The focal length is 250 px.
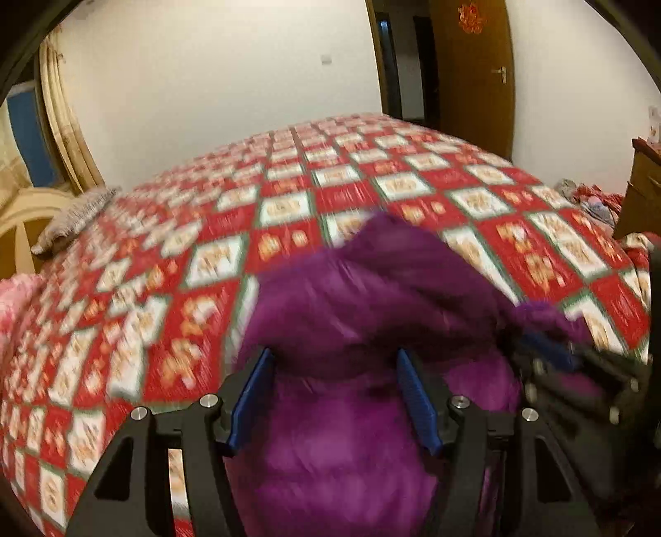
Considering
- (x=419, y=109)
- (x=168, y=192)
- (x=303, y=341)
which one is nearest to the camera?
(x=303, y=341)

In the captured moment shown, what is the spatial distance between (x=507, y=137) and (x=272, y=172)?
6.861ft

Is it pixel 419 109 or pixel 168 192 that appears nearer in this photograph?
pixel 168 192

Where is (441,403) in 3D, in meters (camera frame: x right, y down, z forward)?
(0.039, 0.042, 0.079)

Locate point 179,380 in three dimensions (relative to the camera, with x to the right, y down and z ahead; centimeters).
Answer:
(-14.1, 8.7, 19.3)

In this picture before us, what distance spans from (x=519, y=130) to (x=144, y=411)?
242.9 centimetres

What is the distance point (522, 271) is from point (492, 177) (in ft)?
0.920

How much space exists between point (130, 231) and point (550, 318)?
78.4 cm

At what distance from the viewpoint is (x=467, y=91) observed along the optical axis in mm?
1598

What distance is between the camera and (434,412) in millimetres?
75

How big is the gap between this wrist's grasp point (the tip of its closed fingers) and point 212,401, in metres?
0.069

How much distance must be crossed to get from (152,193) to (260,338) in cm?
97.5

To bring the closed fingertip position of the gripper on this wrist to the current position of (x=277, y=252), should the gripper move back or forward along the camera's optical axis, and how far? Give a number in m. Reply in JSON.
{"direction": "forward", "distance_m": 0.172}

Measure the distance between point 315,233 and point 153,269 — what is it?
269 mm

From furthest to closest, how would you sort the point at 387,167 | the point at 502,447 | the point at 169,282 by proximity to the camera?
the point at 387,167 → the point at 169,282 → the point at 502,447

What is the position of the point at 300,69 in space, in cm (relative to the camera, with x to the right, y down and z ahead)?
(-25.3, -168.9, 145.1)

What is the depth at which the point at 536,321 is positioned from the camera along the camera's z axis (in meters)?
0.130

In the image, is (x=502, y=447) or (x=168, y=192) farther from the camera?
(x=168, y=192)

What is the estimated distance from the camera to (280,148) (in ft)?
2.367

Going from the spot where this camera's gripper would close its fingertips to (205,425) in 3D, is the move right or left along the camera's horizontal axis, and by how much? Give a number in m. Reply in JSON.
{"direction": "left", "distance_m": 0.040}

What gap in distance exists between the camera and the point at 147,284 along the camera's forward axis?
0.311 m

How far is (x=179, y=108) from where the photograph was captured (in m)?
1.351

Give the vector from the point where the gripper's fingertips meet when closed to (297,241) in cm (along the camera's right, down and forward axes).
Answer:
(-4.4, -9.0, 18.1)

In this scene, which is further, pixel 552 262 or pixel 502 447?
pixel 552 262

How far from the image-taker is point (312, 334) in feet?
0.403

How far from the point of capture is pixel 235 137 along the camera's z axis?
168.3 cm

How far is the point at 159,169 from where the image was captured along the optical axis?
1.595 m
